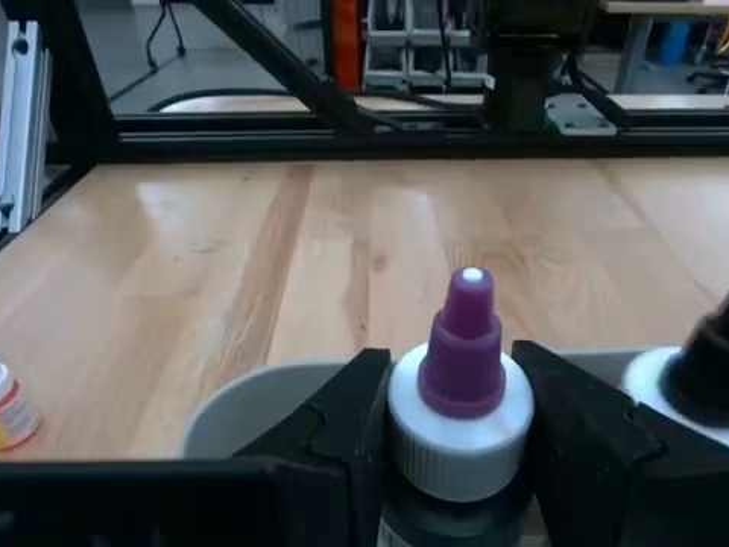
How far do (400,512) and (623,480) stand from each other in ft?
0.130

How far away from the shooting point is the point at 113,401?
0.189 metres

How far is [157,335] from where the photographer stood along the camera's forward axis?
0.214m

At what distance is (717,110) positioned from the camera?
1.306ft

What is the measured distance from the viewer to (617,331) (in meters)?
0.207

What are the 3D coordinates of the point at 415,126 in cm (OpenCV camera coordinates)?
(4.0, -11.4, 38.3)

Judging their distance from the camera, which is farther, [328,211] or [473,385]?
[328,211]

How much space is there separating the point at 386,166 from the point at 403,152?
23 millimetres

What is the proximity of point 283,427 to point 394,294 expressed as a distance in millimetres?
164

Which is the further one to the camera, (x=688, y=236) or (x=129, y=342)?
(x=688, y=236)

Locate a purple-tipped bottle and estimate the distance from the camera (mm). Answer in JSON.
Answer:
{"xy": [462, 373], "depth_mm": 76}

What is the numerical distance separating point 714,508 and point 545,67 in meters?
0.399

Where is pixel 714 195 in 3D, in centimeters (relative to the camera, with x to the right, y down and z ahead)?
(22.1, -4.9, 29.3)

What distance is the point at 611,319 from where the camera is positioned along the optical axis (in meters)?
0.213

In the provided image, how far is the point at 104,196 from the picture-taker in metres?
0.302

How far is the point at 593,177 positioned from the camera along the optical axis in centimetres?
31.2

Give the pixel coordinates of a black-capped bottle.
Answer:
(720, 365)

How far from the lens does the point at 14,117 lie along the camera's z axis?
1.127ft
